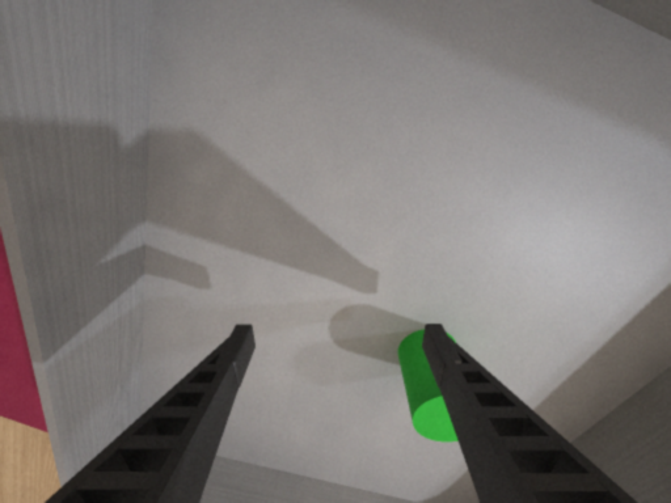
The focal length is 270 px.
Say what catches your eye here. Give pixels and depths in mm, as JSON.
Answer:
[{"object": "cap", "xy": [423, 391], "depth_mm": 94}, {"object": "tray", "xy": [342, 224], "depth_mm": 98}]

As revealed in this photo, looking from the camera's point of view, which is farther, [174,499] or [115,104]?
[115,104]

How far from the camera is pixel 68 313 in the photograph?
79 mm

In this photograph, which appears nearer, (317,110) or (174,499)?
(174,499)

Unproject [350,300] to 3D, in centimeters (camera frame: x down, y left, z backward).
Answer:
(2.1, -0.6, -11.3)

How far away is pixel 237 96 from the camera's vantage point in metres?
0.082

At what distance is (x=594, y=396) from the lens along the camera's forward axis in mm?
132

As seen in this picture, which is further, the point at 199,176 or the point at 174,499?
the point at 199,176

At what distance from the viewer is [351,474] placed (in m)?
0.173

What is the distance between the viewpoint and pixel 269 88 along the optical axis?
0.080 meters

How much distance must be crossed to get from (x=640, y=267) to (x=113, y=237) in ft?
0.618

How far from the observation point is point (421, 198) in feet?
0.304

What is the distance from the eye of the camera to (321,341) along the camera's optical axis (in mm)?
123

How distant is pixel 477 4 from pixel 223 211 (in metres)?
0.097

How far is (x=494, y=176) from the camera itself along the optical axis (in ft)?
0.290

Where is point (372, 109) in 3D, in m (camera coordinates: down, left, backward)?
(-0.043, -0.011, -0.082)

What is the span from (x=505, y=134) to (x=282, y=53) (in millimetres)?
71

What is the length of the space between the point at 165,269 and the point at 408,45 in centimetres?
11.7
